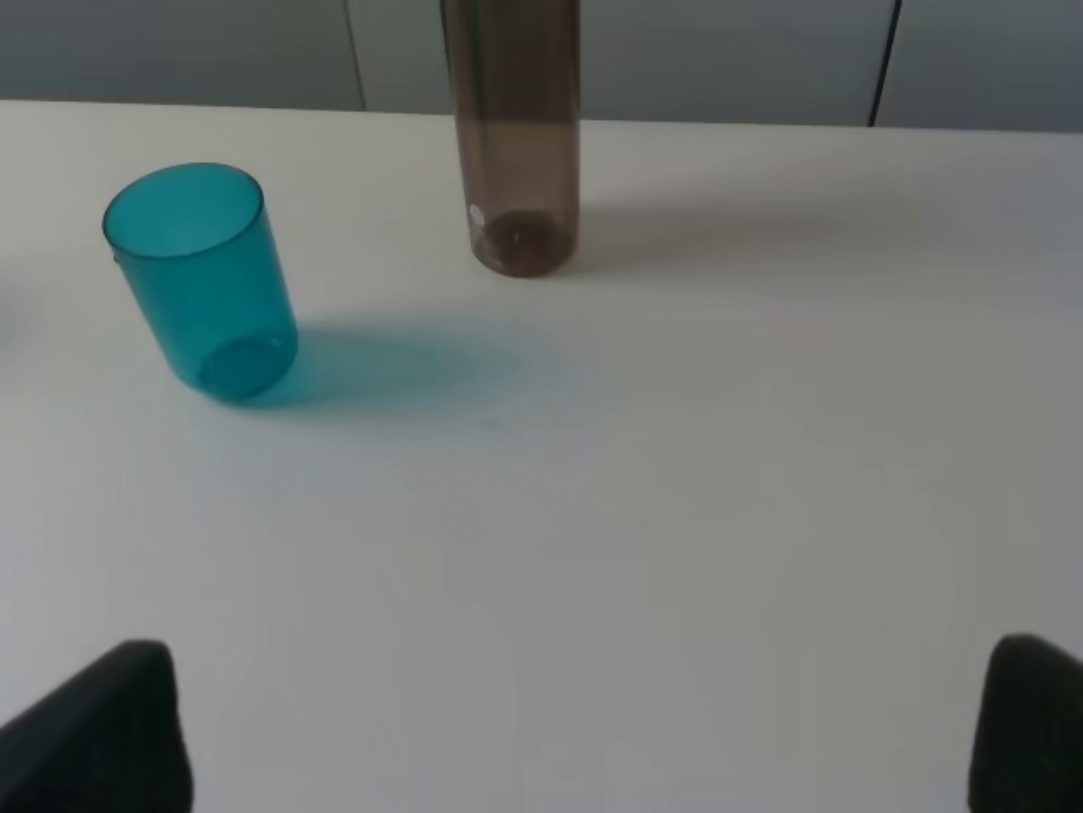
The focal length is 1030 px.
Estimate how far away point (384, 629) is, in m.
0.39
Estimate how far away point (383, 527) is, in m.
0.42
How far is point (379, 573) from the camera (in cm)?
40.5
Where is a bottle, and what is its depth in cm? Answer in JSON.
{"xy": [513, 49], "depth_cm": 41.9}
